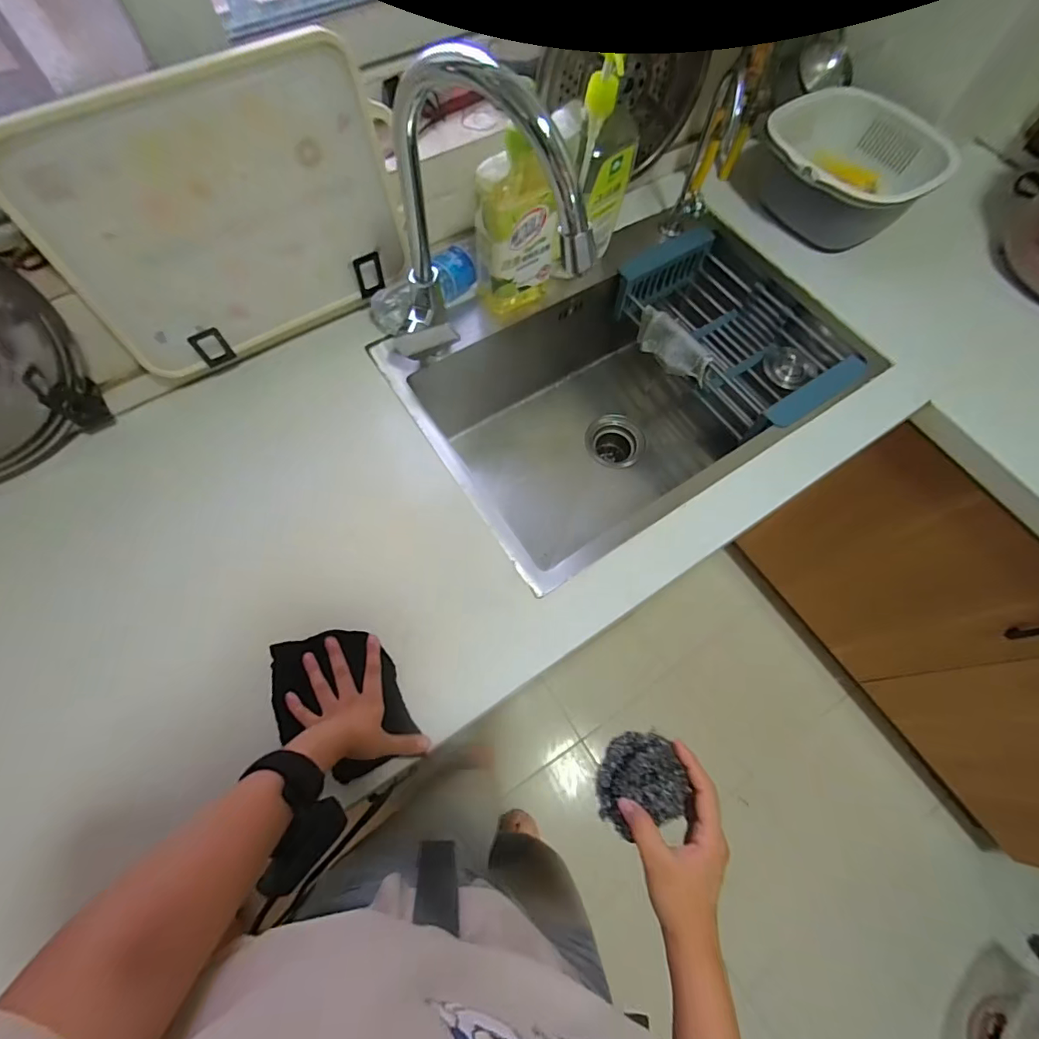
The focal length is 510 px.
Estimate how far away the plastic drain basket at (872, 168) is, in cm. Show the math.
Endpoints: (762, 169), (955, 169)
Real span ≈ 30.1 cm
Apparent span = 955 − 762 = 193 px
Distance = focal length × real span / apparent span = 510 × 30.1 / 193 = 79.5 cm
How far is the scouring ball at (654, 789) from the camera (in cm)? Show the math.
Endpoints: (632, 731), (632, 842)
Real span ≈ 9.0 cm
Apparent span = 842 − 731 = 111 px
Distance = focal length × real span / apparent span = 510 × 9.0 / 111 = 41.4 cm
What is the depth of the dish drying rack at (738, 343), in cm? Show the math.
Endpoints: (655, 243), (813, 413)
Real span ≈ 36.8 cm
Apparent span = √((813 − 655)² + (413 − 243)²) = 232 px
Distance = focal length × real span / apparent span = 510 × 36.8 / 232 = 80.9 cm
